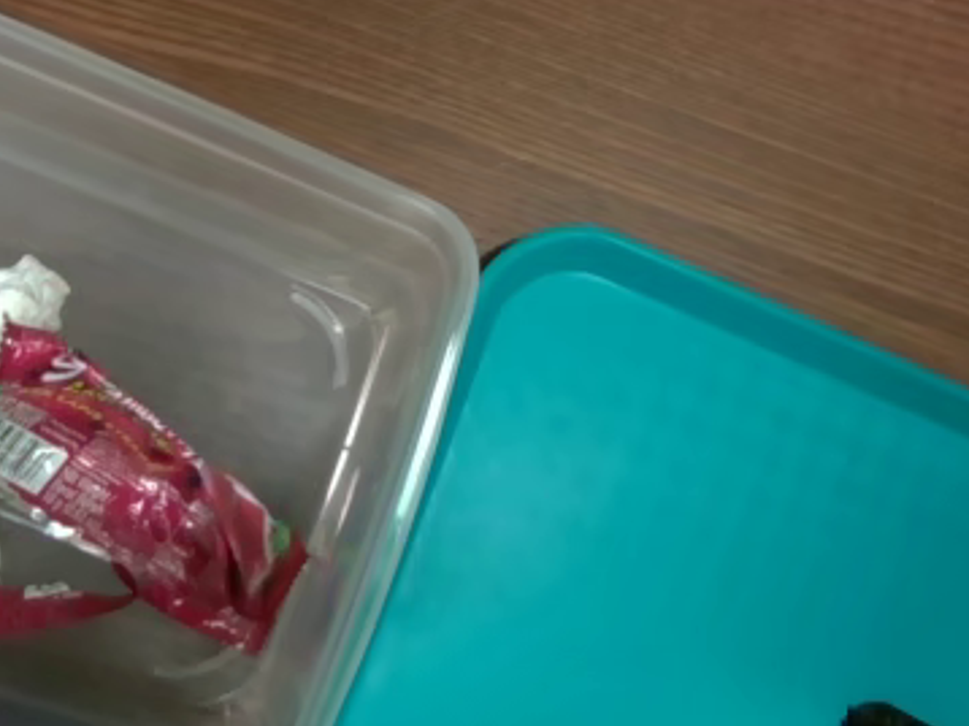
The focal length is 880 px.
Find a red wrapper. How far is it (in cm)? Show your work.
Pixel: (50, 437)
Edge pixels: (92, 550), (170, 432)
Apparent size = sqrt((170 - 92)^2 + (550 - 432)^2) = 141 px
Real size ≈ 4.1 cm
Depth = focal length * real size / apparent size = 880 * 4.1 / 141 = 25.6 cm
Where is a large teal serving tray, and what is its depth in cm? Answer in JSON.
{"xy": [753, 532], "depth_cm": 35.7}
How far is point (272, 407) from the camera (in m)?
0.327
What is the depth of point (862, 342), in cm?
35.4
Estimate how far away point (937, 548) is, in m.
0.370
